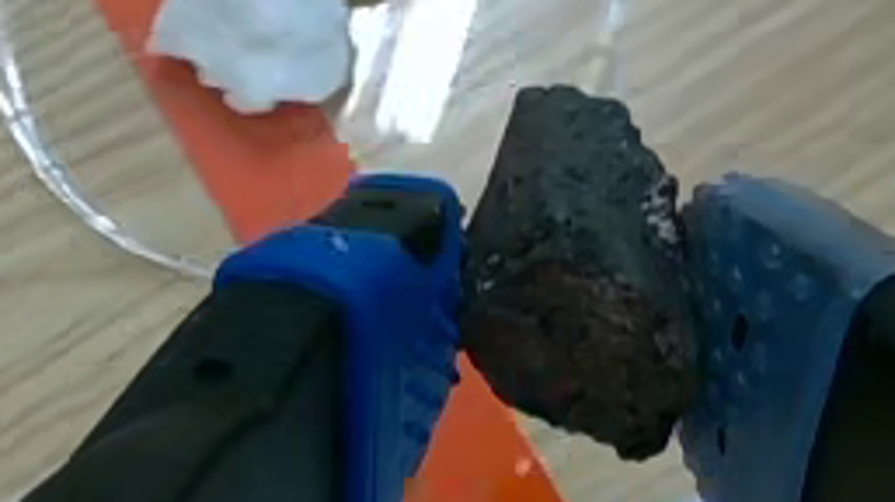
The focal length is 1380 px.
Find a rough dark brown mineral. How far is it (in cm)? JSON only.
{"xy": [579, 329], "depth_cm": 13.6}
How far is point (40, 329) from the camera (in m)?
0.199
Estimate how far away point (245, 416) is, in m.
0.099
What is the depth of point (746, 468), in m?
0.129
